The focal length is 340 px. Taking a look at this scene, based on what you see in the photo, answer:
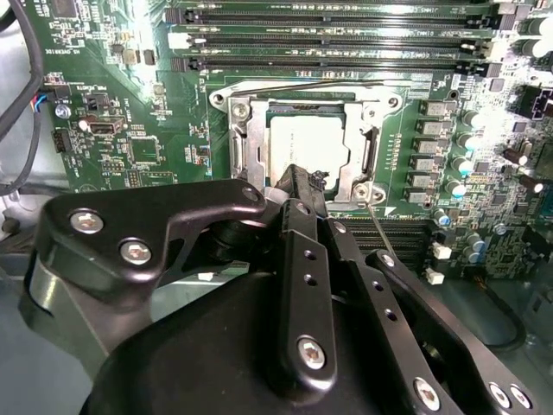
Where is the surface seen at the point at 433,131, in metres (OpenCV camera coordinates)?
(0.086, -0.040, 0.184)

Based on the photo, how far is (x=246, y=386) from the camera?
2.44 inches

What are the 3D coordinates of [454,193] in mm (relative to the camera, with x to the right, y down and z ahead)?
(104, -7, 198)

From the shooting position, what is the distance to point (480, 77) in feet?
0.58

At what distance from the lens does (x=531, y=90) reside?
0.17 meters

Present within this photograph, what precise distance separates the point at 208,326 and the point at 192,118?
144 mm

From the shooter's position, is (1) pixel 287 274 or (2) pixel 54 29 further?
(2) pixel 54 29

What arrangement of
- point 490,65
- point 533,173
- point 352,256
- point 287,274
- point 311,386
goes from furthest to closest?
point 533,173 > point 490,65 > point 352,256 > point 287,274 > point 311,386

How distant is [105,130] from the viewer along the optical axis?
0.18 metres

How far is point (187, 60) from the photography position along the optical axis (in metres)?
0.16

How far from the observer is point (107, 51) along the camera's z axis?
0.575 ft

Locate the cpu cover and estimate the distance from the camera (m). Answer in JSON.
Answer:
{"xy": [246, 138], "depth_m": 0.187}

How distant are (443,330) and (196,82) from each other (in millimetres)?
160

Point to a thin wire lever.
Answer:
(302, 86)

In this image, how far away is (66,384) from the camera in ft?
0.54

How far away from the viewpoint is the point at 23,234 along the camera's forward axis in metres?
0.23

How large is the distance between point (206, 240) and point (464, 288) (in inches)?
7.82

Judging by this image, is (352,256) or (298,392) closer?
(298,392)

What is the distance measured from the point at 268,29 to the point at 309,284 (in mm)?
133
